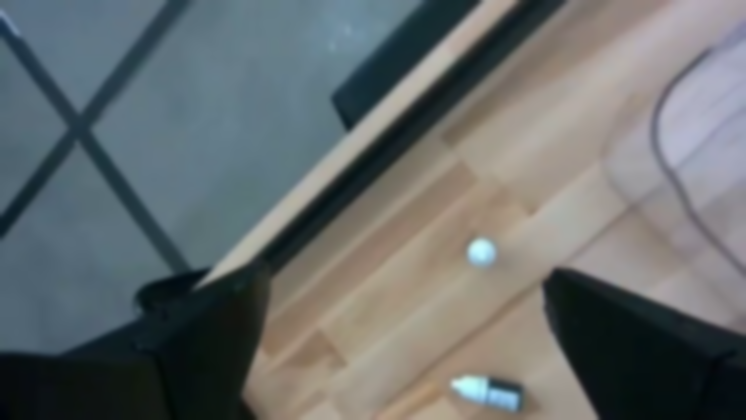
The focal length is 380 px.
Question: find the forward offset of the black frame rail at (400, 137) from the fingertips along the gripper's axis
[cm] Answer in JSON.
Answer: {"result_cm": 17.6}

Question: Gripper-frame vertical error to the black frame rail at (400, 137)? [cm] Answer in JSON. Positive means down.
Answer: {"down_cm": -1.5}

